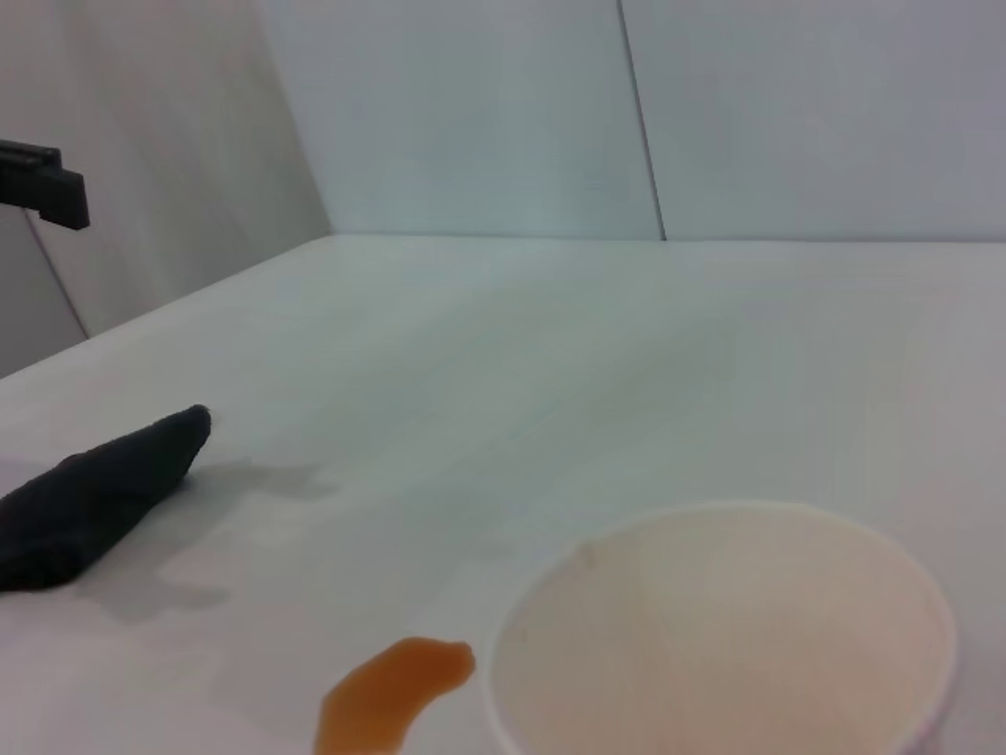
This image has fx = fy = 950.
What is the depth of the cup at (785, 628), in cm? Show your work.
Physical size ≈ 12.3 cm
Edge pixels: (502, 628), (956, 628)
Size in pixels = 956 - 502 = 454 px
Depth = focal length × physical size / size in pixels = 950 × 12.3 / 454 = 25.7 cm
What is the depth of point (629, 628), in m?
0.272
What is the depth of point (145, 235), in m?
1.510
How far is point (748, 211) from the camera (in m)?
0.549
